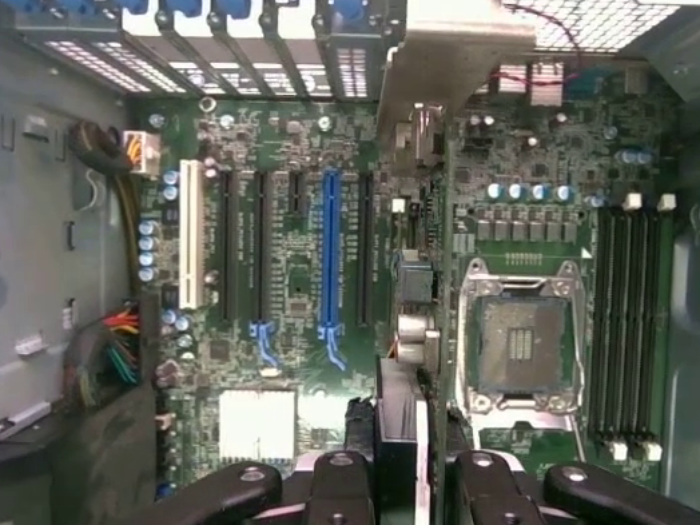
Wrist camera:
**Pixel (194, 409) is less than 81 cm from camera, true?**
yep

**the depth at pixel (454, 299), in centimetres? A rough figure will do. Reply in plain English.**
The range from the camera to pixel (454, 299) is 31 cm.

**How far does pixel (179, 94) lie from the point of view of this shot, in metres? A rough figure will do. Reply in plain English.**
Measured from the camera, pixel (179, 94) is 0.31 m away.

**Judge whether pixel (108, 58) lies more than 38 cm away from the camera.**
nope

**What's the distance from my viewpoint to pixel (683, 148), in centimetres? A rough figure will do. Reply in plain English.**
In this image, the depth of pixel (683, 148) is roughly 30 cm.

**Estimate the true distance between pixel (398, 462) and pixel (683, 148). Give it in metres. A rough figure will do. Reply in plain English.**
The distance separating pixel (398, 462) and pixel (683, 148) is roughly 0.28 m.

